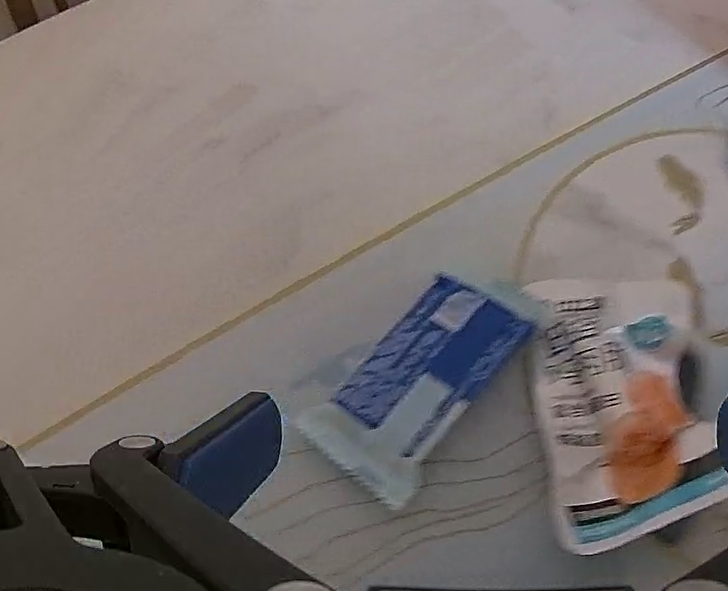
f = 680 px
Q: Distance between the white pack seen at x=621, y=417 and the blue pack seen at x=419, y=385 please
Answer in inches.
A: about 2.8 inches
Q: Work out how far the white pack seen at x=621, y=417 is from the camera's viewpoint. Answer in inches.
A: about 8.9 inches
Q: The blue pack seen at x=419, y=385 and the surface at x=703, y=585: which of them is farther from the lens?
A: the blue pack seen at x=419, y=385
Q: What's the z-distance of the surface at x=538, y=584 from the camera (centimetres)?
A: about 21.0 centimetres
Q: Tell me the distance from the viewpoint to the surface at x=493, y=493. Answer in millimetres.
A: about 230 millimetres
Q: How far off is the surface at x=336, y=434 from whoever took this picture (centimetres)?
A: about 23.9 centimetres
